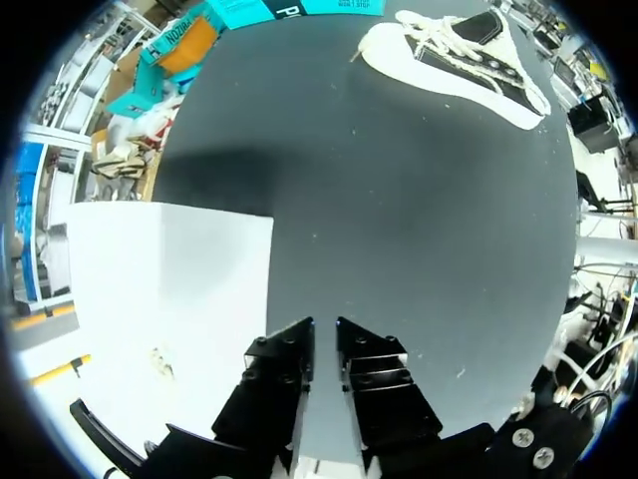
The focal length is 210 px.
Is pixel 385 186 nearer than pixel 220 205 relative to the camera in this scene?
Yes

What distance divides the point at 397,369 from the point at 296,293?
0.500 feet

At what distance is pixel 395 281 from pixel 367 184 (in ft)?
0.325

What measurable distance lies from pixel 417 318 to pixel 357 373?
149mm

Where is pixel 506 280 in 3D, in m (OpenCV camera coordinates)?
(0.209, 0.039, 0.179)

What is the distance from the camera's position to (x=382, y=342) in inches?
3.33

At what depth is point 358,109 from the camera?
0.190 m

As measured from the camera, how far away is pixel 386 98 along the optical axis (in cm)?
18.4

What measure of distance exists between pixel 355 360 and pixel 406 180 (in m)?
0.172

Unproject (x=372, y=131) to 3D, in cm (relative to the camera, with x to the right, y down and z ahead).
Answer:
(4.5, -11.9, 19.0)

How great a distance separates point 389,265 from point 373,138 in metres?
0.130

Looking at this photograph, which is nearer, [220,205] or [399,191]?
[399,191]

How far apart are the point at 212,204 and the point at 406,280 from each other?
9.05 inches

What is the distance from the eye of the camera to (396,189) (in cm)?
19.2

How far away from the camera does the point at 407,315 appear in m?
0.198

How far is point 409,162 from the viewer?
188 mm

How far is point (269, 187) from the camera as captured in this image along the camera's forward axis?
0.208 m

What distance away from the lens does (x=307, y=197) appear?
20.4cm

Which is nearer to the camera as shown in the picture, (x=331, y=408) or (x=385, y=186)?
(x=385, y=186)

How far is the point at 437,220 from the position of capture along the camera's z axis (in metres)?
0.188

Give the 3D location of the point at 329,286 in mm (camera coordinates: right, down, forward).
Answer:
(1, 39, 207)
